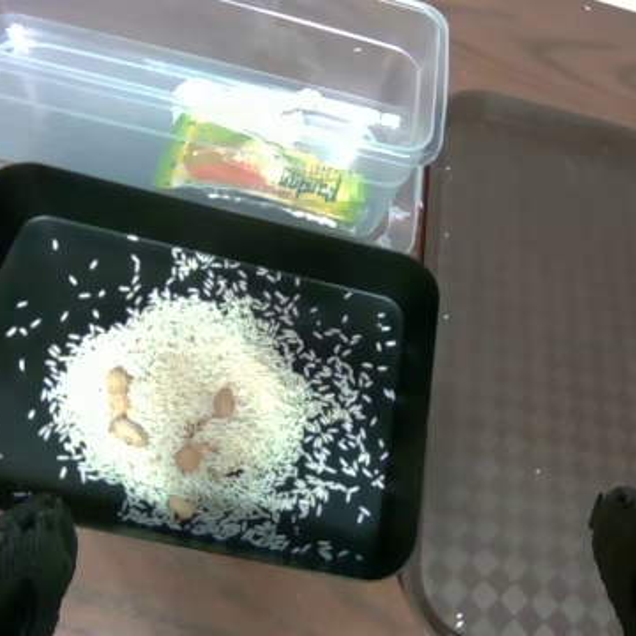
<question>What distance is the black tray at 39,204 from the camera at in cm?</question>
<answer>Approximately 35.5 cm</answer>
<question>On which side, left or right, of the fingers is the black tray at 39,204?</question>
<answer>Left</answer>
